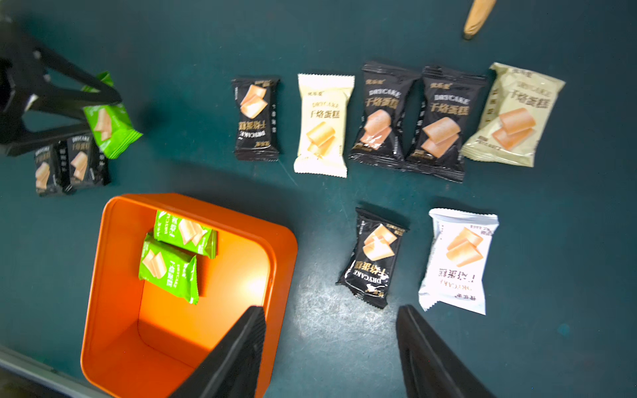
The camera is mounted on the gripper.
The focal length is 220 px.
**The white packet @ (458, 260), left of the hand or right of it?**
I'd say right.

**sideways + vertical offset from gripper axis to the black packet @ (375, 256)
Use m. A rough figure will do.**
The in-plane displacement from the gripper axis to the black packet @ (375, 256) amounts to 0.05 m to the right and 0.05 m down.

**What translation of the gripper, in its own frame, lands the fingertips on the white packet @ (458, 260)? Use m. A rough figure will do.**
It's 0.12 m to the right, 0.05 m down and 0.09 m forward in the gripper's frame.

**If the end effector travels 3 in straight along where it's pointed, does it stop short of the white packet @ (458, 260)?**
Yes

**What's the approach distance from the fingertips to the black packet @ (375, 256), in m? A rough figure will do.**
0.10 m or so.

